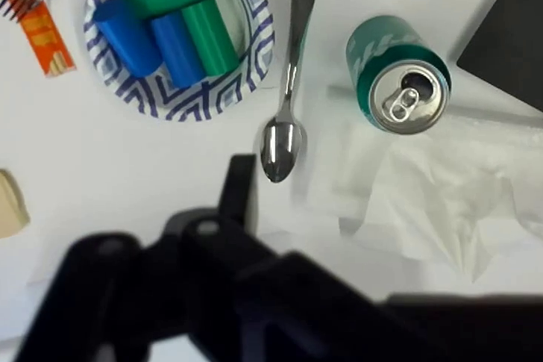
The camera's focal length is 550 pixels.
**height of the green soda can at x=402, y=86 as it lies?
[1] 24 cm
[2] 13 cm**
2

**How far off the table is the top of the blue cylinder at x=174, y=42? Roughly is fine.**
4 cm.

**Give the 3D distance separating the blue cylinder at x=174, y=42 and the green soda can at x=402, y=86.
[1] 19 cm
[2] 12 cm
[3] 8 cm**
1

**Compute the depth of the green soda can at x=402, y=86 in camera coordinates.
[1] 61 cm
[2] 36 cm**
2

